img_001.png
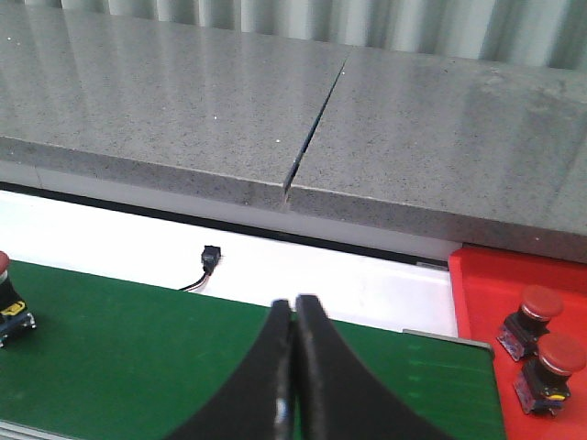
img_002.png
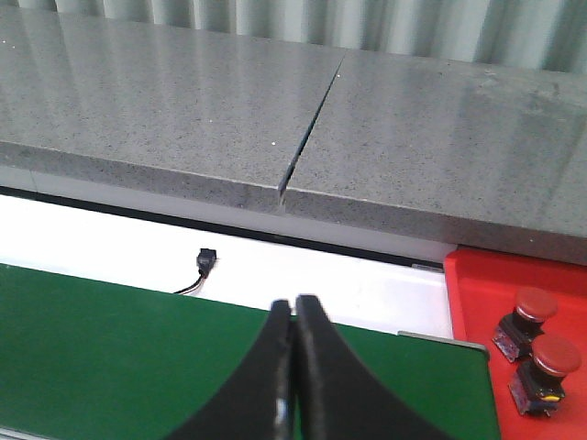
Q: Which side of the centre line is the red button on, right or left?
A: Right
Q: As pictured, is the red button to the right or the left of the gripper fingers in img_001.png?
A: Right
